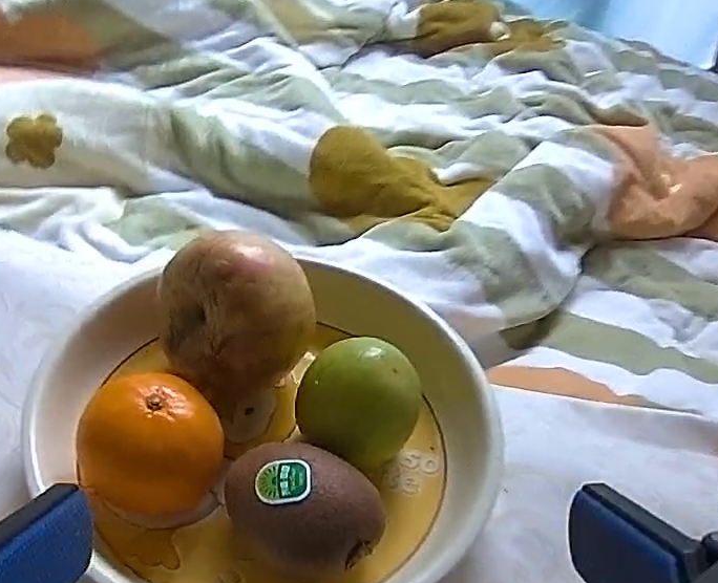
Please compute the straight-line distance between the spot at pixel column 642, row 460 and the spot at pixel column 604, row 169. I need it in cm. 48.5 cm
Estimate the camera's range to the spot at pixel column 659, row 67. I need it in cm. 110.8 cm
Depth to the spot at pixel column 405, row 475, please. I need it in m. 0.328 m
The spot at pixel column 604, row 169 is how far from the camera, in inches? 30.7 in
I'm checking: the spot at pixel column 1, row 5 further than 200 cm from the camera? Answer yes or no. no
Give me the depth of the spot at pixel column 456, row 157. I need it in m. 0.850 m
